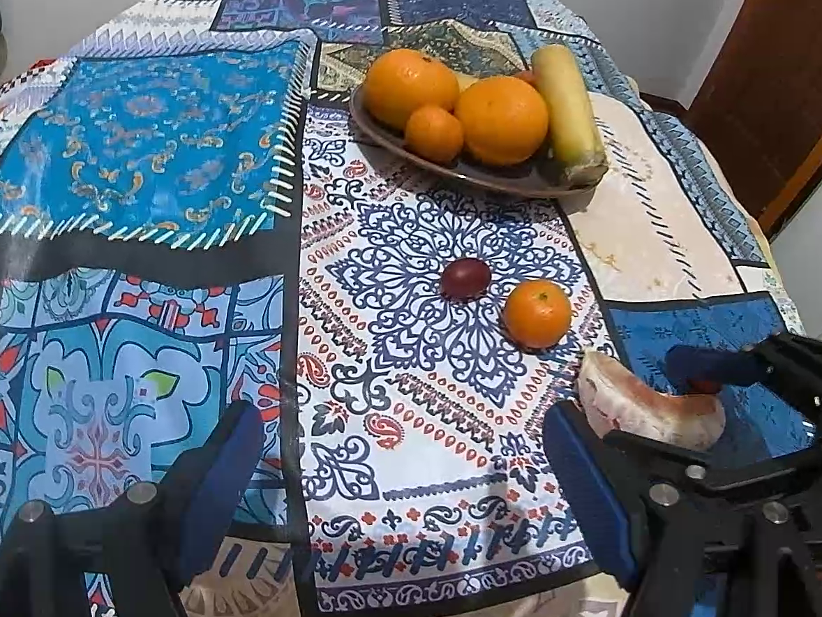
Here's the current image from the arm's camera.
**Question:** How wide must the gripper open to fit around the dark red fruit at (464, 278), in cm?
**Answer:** 2.7 cm

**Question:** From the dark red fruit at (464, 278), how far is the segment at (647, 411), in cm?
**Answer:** 11.1 cm

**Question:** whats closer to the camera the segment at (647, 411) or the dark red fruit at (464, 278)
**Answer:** the segment

